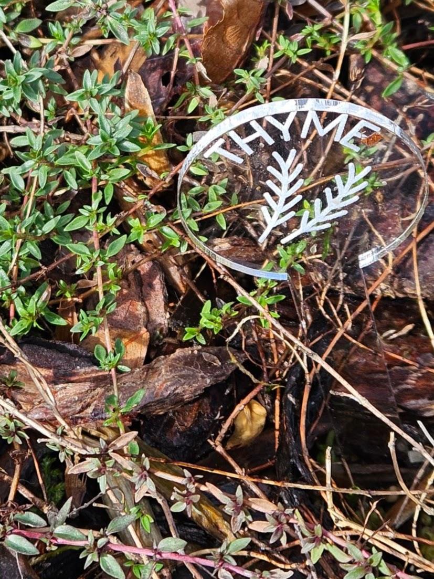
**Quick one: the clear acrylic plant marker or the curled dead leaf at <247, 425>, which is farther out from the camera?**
The curled dead leaf.

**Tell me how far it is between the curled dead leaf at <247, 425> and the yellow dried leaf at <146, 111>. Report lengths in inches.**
approx 3.4 inches

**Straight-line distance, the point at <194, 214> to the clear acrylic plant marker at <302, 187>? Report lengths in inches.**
1.2 inches or so.

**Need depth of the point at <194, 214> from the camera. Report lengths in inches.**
The camera is 9.0 inches from the point at <194, 214>.

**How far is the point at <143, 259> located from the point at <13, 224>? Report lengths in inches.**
About 1.4 inches, straight-line.

